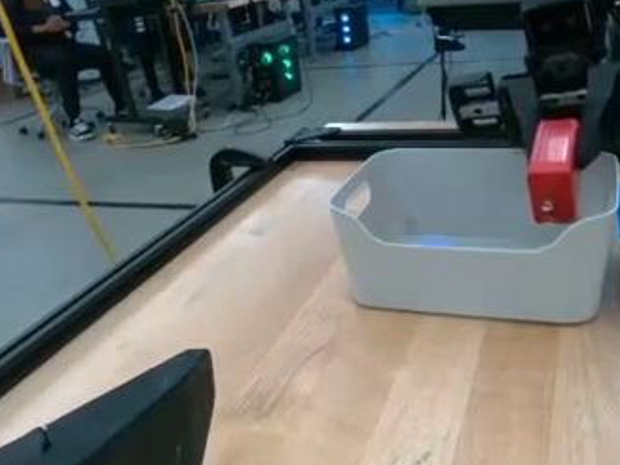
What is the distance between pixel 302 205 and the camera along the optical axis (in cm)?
65.7

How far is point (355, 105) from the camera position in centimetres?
452.9

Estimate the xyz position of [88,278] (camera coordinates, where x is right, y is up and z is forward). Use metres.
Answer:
(-0.887, -0.186, 2.552)

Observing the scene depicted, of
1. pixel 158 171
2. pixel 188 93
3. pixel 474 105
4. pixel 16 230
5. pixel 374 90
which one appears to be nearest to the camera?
pixel 474 105

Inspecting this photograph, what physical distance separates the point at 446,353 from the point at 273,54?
457.7 centimetres

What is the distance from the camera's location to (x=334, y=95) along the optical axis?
4.87 m

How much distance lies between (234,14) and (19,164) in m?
1.89

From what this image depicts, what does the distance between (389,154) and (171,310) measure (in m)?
0.22

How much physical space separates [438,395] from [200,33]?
453.5cm

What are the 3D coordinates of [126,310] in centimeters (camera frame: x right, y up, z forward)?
(-14.6, -6.3, 50.4)

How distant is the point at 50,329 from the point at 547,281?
355 millimetres

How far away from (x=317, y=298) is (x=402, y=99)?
3846 mm

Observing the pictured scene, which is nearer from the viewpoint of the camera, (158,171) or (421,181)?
(421,181)

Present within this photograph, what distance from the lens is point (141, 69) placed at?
4.44m

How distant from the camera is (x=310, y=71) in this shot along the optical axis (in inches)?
217.78

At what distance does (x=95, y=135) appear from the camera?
463.8 centimetres

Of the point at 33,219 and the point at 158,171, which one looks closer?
the point at 33,219

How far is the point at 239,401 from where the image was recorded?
0.38 m

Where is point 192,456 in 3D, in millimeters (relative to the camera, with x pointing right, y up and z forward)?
(-18, -35, 97)

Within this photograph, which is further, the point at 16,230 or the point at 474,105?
the point at 16,230

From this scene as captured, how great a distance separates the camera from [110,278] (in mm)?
530

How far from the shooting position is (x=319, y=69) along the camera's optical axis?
5490 mm

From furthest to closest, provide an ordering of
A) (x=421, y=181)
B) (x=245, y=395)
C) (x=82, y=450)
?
(x=421, y=181)
(x=245, y=395)
(x=82, y=450)
